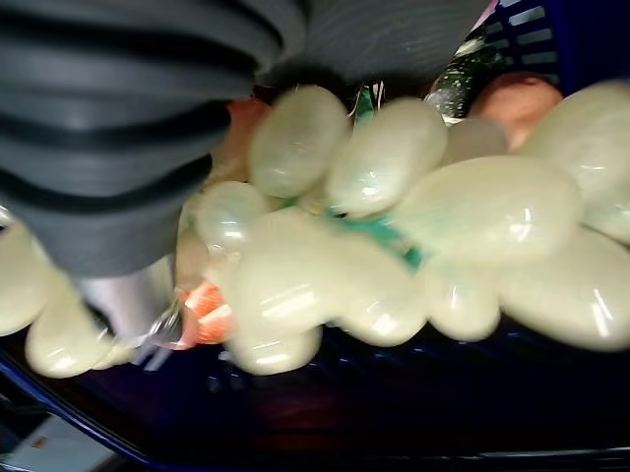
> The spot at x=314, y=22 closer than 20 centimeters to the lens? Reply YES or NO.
YES
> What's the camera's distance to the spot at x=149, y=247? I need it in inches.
Somewhere near 2.9 inches.
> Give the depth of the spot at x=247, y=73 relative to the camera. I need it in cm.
Estimated at 6.3 centimeters.
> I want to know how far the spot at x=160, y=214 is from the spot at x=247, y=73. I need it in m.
Around 0.034 meters.
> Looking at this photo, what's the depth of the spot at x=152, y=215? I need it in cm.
The depth is 6.3 centimeters.
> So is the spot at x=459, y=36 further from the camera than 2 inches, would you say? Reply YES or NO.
YES
